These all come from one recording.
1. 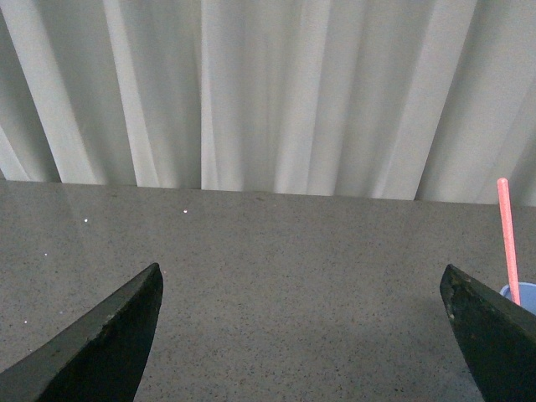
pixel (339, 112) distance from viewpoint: 58.3cm
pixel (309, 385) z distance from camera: 34.2cm
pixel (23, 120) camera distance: 64.3cm
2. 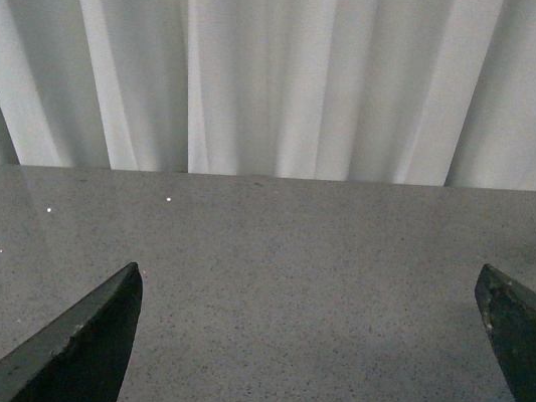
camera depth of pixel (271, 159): 69.5cm
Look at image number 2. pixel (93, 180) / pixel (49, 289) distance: 25.7cm
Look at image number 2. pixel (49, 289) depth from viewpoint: 45.5cm
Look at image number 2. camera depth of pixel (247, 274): 48.6cm
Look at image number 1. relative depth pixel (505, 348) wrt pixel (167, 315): -34.1cm
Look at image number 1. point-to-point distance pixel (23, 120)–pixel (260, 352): 63.3cm
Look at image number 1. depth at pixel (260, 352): 37.4cm
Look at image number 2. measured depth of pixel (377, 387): 36.3cm
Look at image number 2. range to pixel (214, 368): 37.6cm
